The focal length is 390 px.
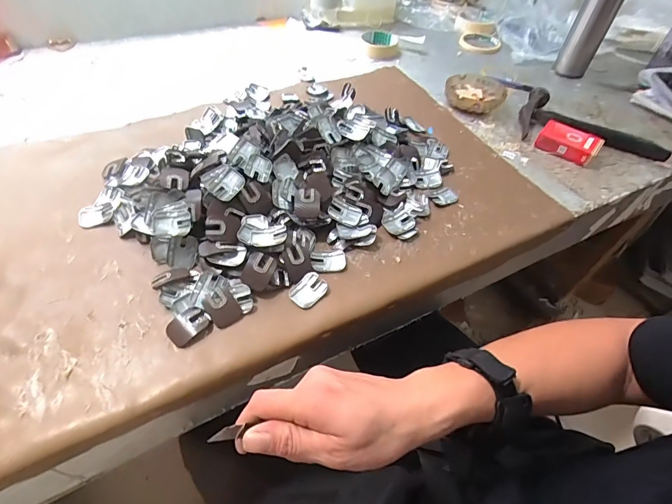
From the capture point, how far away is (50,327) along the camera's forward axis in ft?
1.240

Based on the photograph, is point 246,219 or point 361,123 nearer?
point 246,219

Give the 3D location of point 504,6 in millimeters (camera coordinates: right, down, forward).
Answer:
(385, -560, 884)

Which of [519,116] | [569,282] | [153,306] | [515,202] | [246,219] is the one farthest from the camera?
[569,282]

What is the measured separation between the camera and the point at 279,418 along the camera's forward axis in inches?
10.52

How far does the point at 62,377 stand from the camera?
0.348 metres

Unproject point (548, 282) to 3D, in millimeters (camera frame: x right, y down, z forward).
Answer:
(637, 91, 1161)

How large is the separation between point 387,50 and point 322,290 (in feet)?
2.035

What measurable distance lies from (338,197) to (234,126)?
23.9cm

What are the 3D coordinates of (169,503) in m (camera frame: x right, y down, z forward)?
(-0.392, 0.595, 0.916)

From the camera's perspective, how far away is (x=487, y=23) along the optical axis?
93.5cm

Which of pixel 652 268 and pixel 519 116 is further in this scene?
pixel 652 268

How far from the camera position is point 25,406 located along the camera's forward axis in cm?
32.9

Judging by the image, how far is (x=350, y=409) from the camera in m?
0.261

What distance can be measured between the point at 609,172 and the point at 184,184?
61.9 cm

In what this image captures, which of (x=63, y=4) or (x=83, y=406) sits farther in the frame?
(x=63, y=4)

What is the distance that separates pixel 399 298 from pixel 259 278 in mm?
155

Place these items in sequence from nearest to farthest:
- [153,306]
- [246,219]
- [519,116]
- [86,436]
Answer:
[86,436]
[153,306]
[246,219]
[519,116]

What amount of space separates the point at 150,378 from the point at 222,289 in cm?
10.4

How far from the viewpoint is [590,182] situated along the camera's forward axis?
578 millimetres

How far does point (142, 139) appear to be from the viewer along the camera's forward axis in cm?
57.8

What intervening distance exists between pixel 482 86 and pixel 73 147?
69.0 cm

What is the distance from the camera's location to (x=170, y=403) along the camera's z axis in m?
0.350
